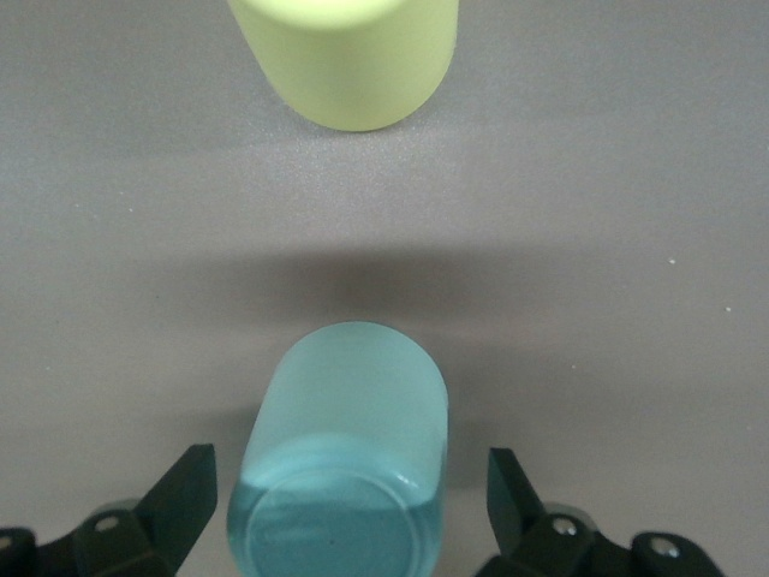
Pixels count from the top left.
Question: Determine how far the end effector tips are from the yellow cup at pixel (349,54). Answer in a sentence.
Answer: The Euclidean distance from the gripper fingertips to the yellow cup at pixel (349,54) is 12.8cm.

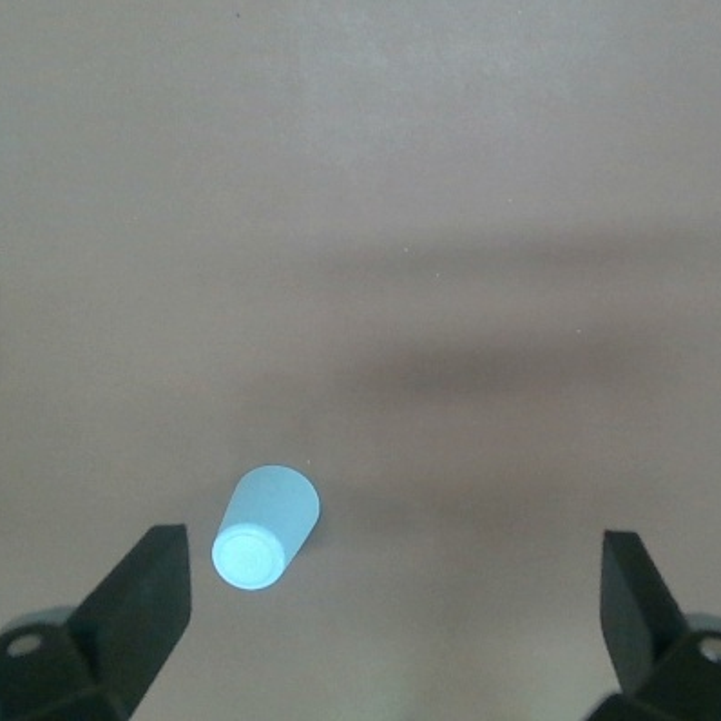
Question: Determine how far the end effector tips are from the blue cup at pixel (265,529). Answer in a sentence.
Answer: The Euclidean distance from the gripper fingertips to the blue cup at pixel (265,529) is 40.2cm.

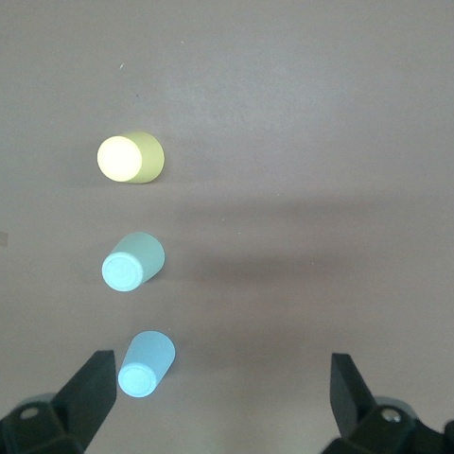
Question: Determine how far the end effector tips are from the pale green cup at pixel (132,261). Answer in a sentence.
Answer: The Euclidean distance from the gripper fingertips to the pale green cup at pixel (132,261) is 34.9cm.

